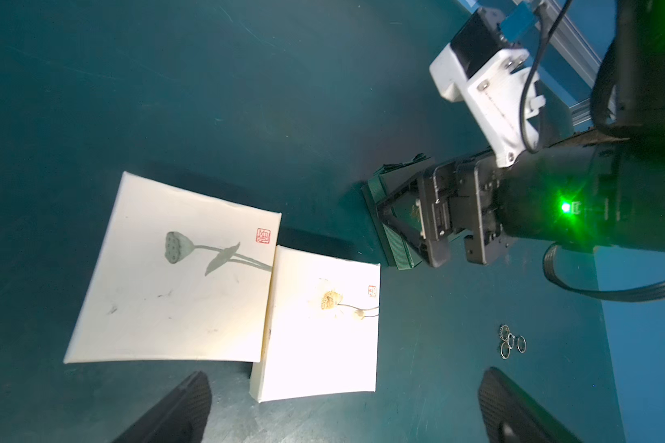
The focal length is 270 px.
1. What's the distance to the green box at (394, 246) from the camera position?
25.1 cm
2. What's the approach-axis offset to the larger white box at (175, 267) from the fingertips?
5.5 cm
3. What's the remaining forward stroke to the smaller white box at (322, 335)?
6.6 cm
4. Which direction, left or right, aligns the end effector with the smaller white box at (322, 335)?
left
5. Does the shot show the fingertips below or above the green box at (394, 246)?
below
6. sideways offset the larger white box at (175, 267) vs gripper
left 9.0 cm
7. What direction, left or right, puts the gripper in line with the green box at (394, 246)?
right
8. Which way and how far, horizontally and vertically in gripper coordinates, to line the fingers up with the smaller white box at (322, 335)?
left 1.5 cm / down 6.2 cm
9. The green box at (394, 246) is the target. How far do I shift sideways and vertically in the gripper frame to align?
right 4.5 cm / down 5.1 cm
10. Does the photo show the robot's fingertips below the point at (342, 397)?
no
